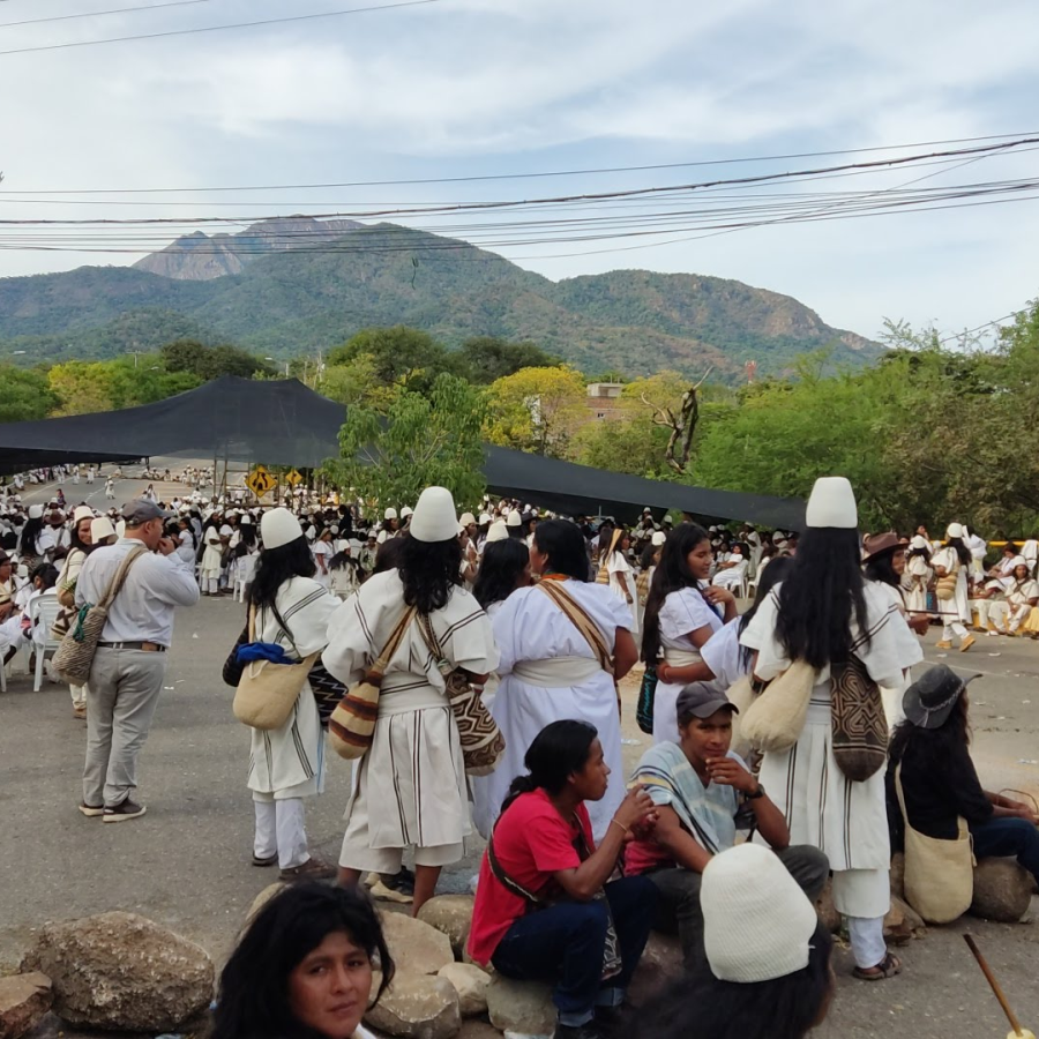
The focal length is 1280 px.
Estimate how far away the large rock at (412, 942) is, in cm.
481.6
